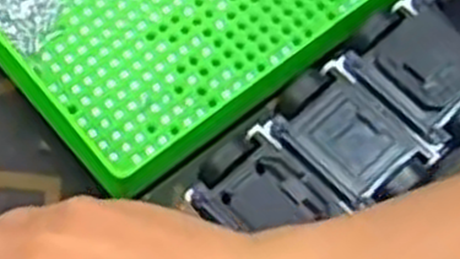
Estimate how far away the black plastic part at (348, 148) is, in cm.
37.2
